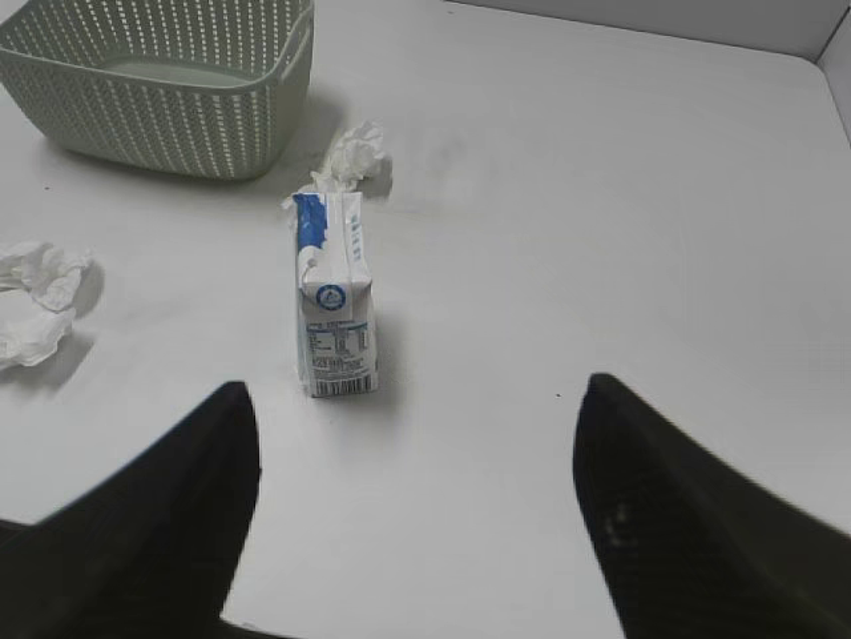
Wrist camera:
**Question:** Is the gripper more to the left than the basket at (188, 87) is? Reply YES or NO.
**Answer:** NO

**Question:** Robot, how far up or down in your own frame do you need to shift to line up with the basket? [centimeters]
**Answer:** 2.4 up

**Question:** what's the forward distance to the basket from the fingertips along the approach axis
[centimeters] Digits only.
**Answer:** 30.9

